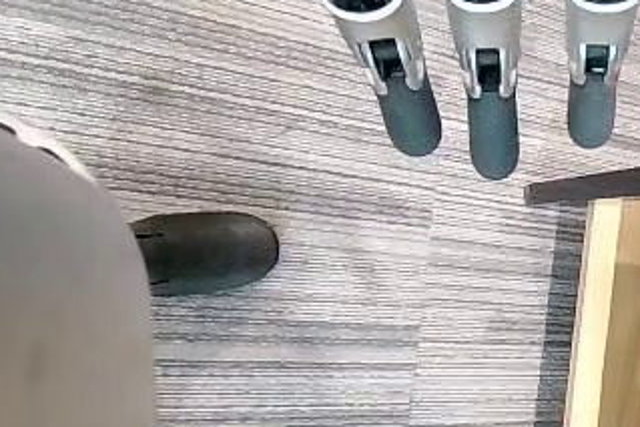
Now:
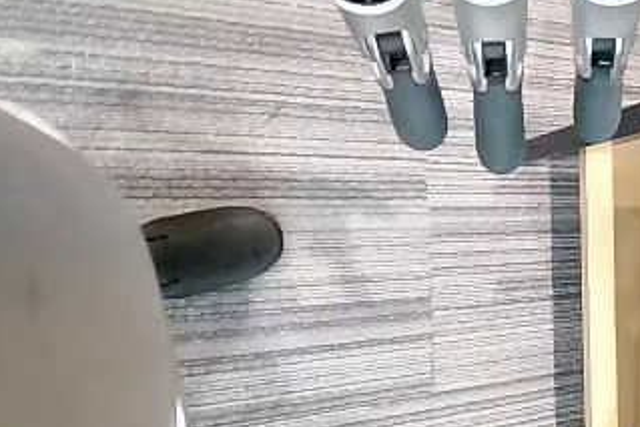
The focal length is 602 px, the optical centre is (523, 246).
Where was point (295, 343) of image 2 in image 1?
[275, 357]
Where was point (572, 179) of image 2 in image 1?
[579, 227]
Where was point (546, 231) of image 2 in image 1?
[546, 275]
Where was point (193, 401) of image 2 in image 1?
[163, 403]
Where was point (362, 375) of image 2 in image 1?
[337, 398]
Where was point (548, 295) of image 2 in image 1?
[539, 340]
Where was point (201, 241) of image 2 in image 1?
[197, 243]
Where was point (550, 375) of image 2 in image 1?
[530, 423]
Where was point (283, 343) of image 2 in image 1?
[263, 355]
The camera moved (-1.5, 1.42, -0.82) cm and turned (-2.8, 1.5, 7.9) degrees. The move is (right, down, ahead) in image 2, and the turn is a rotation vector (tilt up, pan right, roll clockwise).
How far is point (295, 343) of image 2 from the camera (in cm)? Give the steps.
Match in image 1: (275, 357)
Lens distortion: small
Without the rotation = (275, 357) rotated by (2.8, -1.5, -7.9) degrees = (274, 362)
Shift in x = 274 - 295 = -21 px
Pixels from centre = 274 - 523 = -249 px
Depth = (focal length * move right - pixels from centre * move ahead) / shift = (602 * (-1.5) - (-249) * (-0.82)) / (-21) = (-903 - 204.18) / (-21) = -1107.18 / (-21) = 52.7 cm
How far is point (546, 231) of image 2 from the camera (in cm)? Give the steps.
Match in image 1: (546, 275)
Lens distortion: small
Without the rotation = (546, 275) rotated by (2.8, -1.5, -7.9) degrees = (532, 243)
Shift in x = 532 - 546 = -14 px
Pixels from centre = 532 - 523 = 9 px
Depth = (focal length * move right - pixels from centre * move ahead) / shift = (602 * (-1.5) - 9 * (-0.82)) / (-14) = (-903 - (-7.38)) / (-14) = -895.62 / (-14) = 64.0 cm
